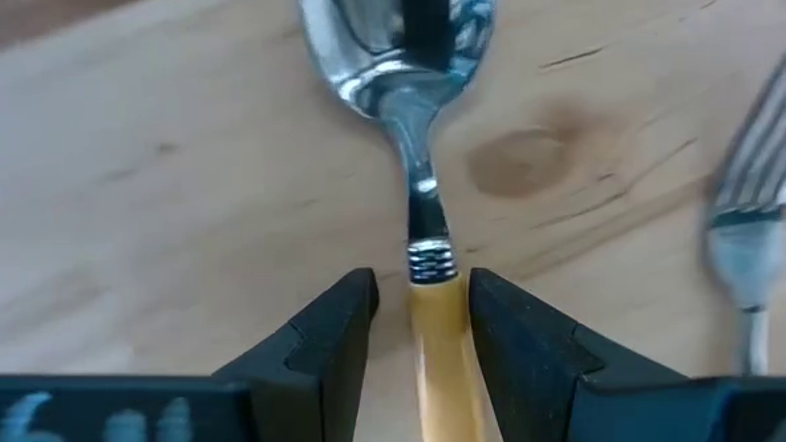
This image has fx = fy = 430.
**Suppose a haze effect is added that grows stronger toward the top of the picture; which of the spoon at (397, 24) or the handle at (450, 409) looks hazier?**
the spoon

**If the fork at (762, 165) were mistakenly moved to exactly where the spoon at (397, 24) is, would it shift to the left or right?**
left

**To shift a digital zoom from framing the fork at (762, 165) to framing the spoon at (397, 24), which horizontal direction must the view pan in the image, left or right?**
left

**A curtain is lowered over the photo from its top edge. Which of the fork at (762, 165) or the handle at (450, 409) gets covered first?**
the fork

